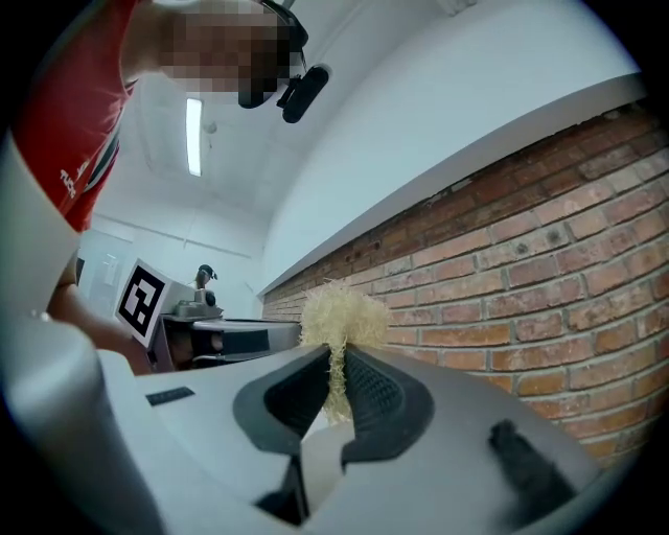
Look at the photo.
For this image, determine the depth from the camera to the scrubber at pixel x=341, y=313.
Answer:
4.2 in.
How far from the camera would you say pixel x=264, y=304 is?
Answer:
95.1 in.
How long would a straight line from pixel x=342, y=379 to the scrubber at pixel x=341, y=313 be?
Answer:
1.9 in.
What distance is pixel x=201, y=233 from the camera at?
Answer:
91.2 in.
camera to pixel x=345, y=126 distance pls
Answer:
38.6 in.
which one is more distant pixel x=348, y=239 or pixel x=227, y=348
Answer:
Pixel x=348, y=239.
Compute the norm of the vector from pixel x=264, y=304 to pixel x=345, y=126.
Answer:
100.3 in.
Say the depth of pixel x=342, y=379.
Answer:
3.8 in.
